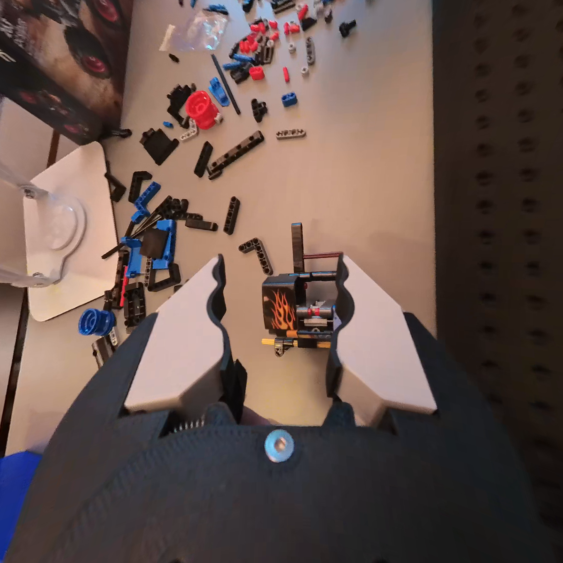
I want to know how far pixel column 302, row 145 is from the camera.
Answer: 235 millimetres
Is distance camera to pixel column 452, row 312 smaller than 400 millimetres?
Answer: yes
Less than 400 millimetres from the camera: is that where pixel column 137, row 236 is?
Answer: yes
